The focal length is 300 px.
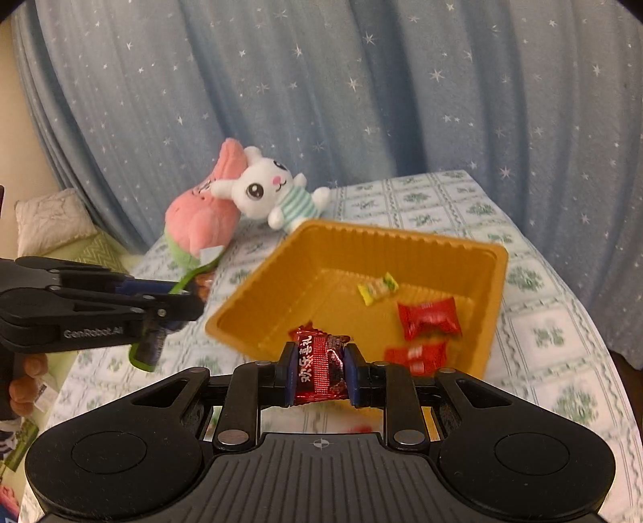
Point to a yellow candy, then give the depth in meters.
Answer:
(378, 294), 0.356 meters

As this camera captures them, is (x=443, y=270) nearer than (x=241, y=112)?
Yes

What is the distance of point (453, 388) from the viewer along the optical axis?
7.6 centimetres

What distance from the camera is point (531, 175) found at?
1.868ft

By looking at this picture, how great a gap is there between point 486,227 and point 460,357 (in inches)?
9.77

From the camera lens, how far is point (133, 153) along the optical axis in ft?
3.012

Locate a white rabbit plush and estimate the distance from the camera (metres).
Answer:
(273,191), 0.483 metres

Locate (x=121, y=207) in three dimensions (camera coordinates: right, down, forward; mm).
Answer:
(-940, -335, 1172)

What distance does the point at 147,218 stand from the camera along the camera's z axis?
117.8 cm

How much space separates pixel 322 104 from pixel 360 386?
701 mm

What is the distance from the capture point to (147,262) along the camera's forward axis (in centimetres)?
65.4

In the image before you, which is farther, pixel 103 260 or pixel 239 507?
pixel 103 260

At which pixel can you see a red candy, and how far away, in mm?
[320,370], 125 mm

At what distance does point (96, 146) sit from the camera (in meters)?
0.946

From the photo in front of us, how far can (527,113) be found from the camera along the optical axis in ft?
1.580

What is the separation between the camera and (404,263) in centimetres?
35.5

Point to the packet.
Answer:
(193,276)

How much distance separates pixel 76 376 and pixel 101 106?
3.354 ft

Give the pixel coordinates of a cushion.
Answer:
(50, 221)

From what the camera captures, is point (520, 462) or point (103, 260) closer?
point (520, 462)

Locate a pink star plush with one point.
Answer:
(201, 217)

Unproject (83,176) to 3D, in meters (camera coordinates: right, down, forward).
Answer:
(-1.127, -0.485, 1.038)

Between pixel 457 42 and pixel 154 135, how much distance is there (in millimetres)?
928
